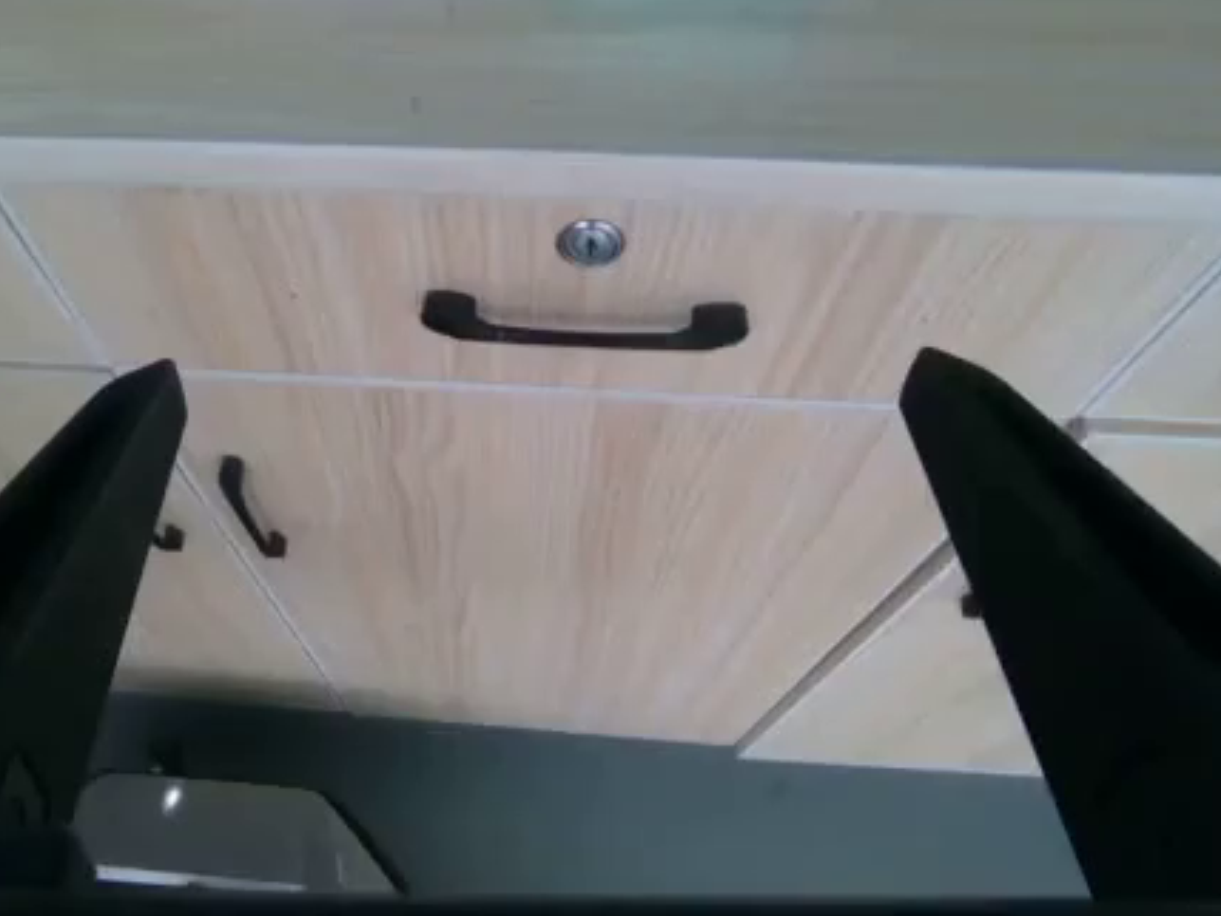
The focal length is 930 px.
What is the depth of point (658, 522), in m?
0.533
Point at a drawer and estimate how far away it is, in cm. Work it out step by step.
Position in the image: (220, 280)
Edges: (54, 270), (1160, 320)
Span in the image = √((1160 - 54)² + (320 - 270)²) = 1107 px
Real span ≈ 42.4 cm
Distance = focal length × real span / span in the image = 930 × 42.4 / 1107 = 35.6 cm
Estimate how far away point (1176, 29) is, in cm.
32.6
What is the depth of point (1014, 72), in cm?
31.7
